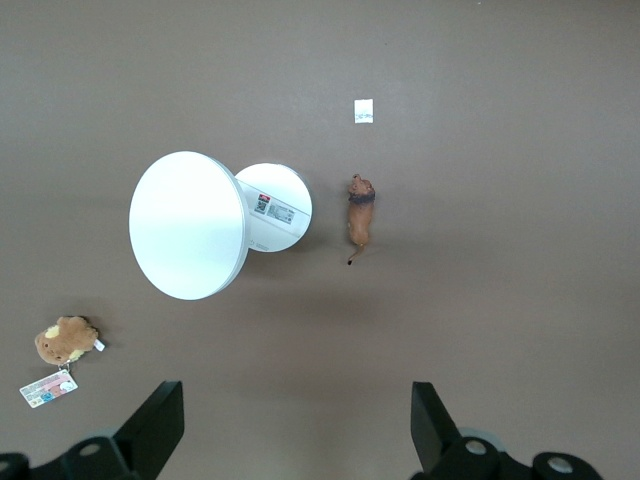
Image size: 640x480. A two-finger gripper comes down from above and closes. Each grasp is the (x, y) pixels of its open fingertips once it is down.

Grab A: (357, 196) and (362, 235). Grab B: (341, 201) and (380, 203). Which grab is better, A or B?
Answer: B

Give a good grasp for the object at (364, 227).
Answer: [[340, 216], [379, 216]]

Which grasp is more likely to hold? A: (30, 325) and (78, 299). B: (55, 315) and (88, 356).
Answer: B

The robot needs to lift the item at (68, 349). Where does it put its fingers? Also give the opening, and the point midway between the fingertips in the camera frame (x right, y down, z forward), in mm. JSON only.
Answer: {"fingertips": [[53, 314], [90, 357]], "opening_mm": 83, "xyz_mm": [-377, 138, 576]}

